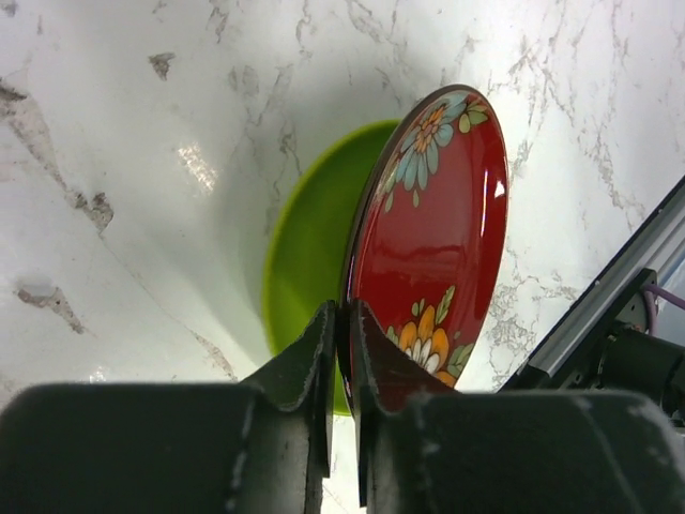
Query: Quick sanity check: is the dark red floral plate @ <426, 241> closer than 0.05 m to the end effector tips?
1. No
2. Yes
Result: 1
